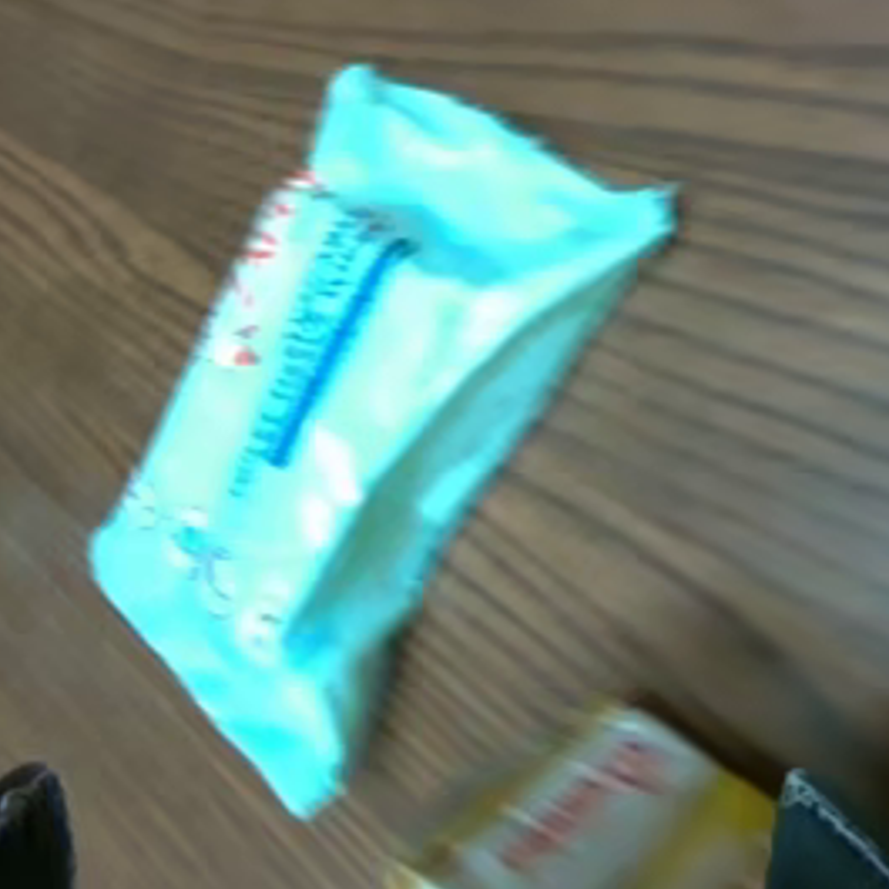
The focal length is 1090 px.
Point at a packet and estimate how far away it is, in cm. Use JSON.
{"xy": [441, 249], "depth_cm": 19.1}
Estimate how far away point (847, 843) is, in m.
0.08
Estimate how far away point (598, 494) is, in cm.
19.6
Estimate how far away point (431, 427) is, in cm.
19.0
